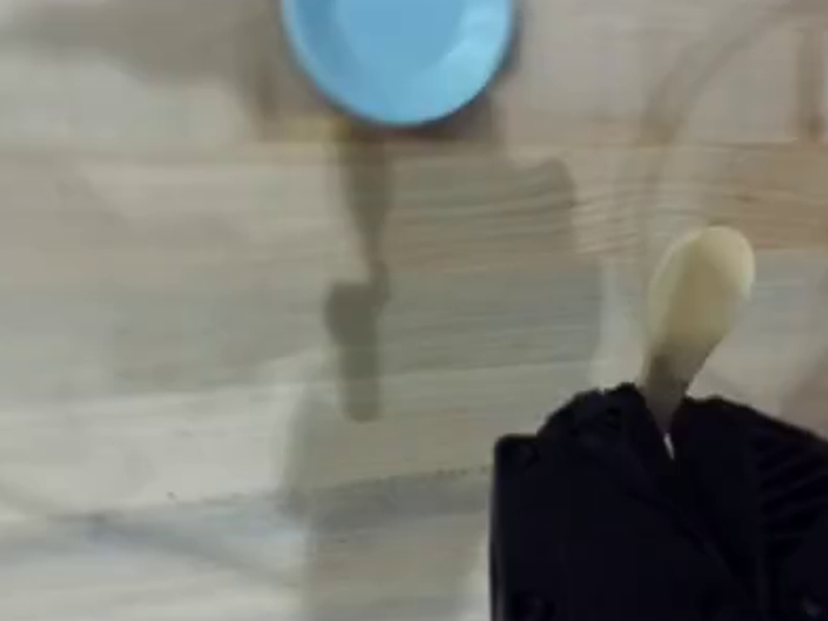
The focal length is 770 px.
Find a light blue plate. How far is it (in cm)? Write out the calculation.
Pixel: (398, 30)
Edge pixels: (292, 47), (505, 47)
Apparent span = 505 - 292 = 213 px
Real span ≈ 7.5 cm
Depth = focal length * real span / apparent span = 770 * 7.5 / 213 = 27.1 cm
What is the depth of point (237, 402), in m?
0.303
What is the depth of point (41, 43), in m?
0.249
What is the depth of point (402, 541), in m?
0.341
